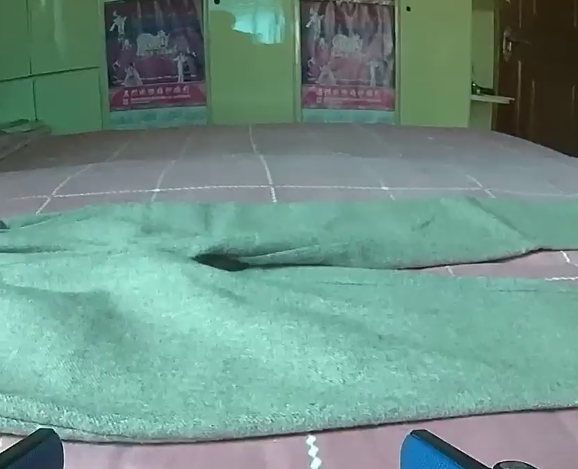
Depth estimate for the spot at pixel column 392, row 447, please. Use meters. 0.218
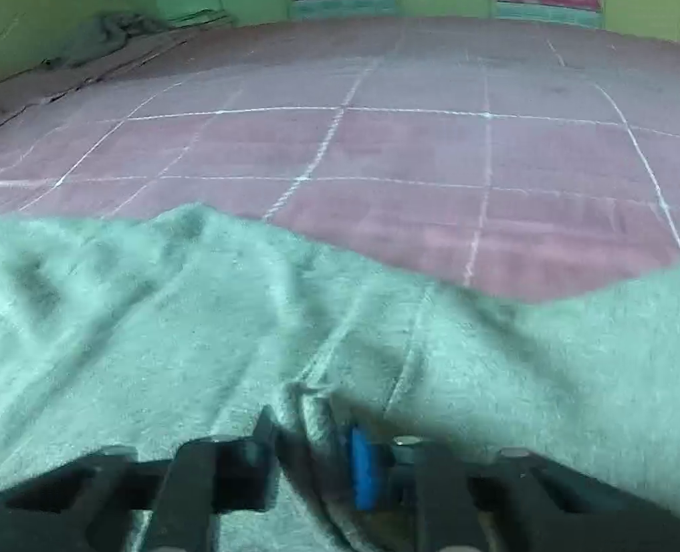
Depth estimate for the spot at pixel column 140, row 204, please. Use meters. 0.409
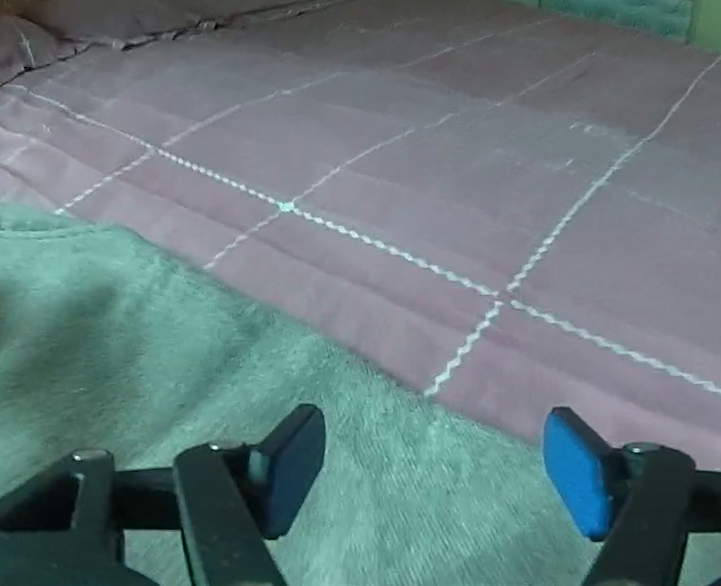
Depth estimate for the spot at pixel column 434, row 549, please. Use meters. 0.208
